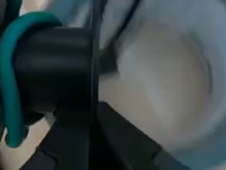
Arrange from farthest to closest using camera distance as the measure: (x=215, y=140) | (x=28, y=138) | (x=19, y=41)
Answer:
1. (x=28, y=138)
2. (x=215, y=140)
3. (x=19, y=41)

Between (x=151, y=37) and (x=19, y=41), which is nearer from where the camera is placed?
(x=19, y=41)

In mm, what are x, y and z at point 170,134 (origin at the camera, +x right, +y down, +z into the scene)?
(33, 29, 230)

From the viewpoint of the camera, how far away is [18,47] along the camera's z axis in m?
0.11

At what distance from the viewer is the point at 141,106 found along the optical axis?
0.23 metres

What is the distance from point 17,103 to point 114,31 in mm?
67

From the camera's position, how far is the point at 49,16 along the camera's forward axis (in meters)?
0.12

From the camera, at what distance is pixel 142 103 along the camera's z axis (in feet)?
0.76

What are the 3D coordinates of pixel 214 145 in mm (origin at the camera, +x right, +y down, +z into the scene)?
(40, 24, 157)

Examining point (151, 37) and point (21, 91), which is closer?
point (21, 91)

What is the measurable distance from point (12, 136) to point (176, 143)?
73mm

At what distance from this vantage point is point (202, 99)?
0.761 feet

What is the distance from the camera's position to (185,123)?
23.0 centimetres

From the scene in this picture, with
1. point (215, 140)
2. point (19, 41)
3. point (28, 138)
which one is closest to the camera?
point (19, 41)

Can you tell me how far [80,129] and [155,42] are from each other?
16.2cm

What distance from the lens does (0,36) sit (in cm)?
11.5

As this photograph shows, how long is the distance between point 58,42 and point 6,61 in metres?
0.02

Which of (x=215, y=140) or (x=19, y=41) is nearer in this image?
(x=19, y=41)

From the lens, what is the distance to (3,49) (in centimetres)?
10.7

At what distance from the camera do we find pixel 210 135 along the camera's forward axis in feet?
0.52

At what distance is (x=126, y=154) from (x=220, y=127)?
93 mm

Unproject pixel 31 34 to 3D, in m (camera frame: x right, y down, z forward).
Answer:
(-0.026, -0.016, 0.113)
